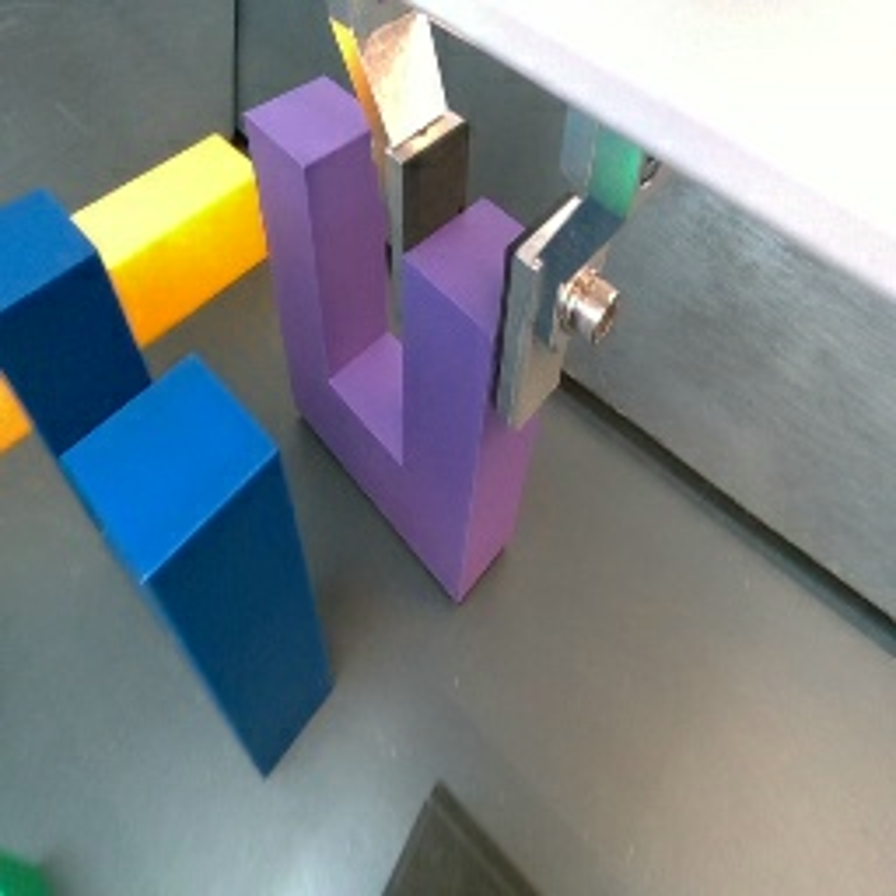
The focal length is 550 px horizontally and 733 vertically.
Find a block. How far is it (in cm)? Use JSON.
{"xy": [183, 484], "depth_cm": 10.3}
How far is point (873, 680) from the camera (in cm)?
19.8
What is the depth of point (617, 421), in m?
0.250
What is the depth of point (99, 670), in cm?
18.6
